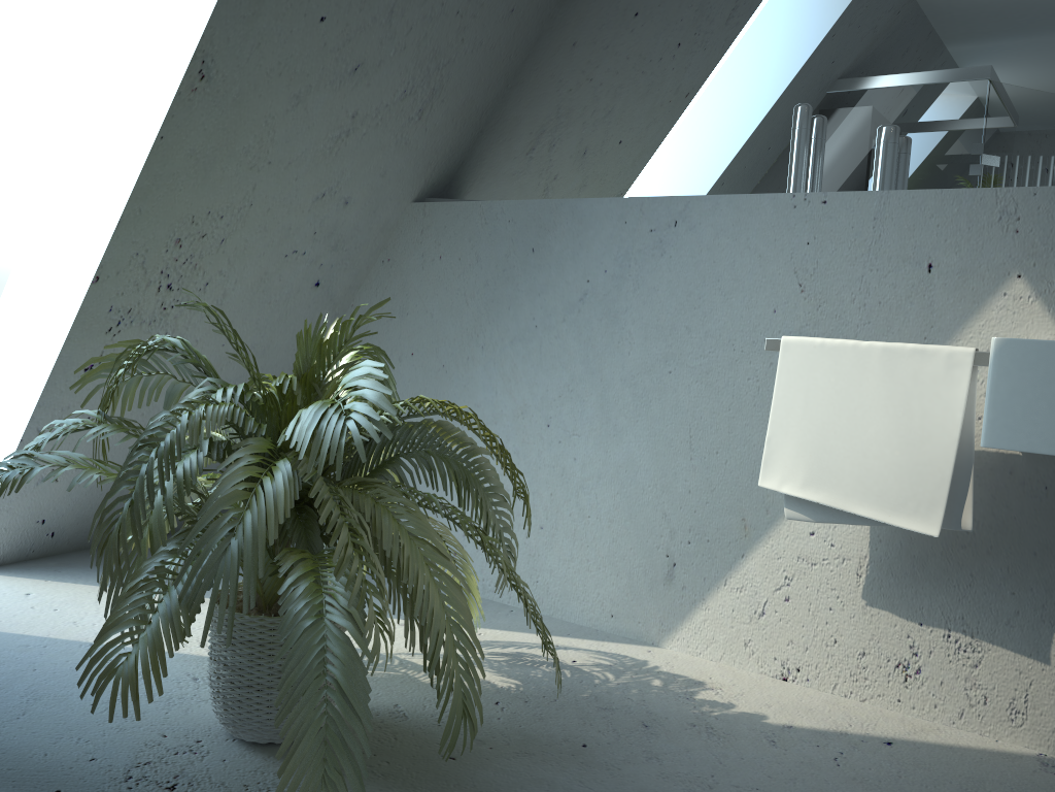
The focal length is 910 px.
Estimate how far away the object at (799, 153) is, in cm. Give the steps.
Endpoints: (804, 103), (796, 192)
Actual span: about 22.7 cm
Span in pixels = sqrt((804 - 796)^2 + (192 - 103)^2) = 89 px
Depth = focal length * actual span / span in pixels = 910 * 22.7 / 89 = 232.1 cm
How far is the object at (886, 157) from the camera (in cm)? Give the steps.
Endpoints: (888, 124), (882, 190)
Actual span: about 15.9 cm
Span in pixels = sqrt((888 - 882)^2 + (190 - 124)^2) = 66 px
Depth = focal length * actual span / span in pixels = 910 * 15.9 / 66 = 219.2 cm
